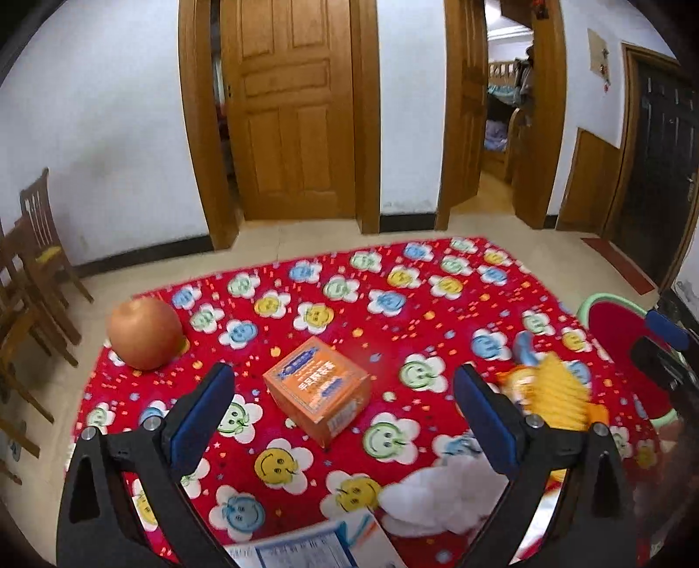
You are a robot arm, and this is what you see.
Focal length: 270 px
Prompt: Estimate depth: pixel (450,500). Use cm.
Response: 9.8 cm

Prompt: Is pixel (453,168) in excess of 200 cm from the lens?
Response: no

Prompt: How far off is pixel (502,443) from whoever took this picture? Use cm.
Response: 6.1 cm

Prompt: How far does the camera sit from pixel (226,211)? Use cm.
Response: 147.7 cm

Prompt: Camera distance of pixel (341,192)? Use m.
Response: 1.572 m

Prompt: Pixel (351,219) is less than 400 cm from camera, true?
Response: yes

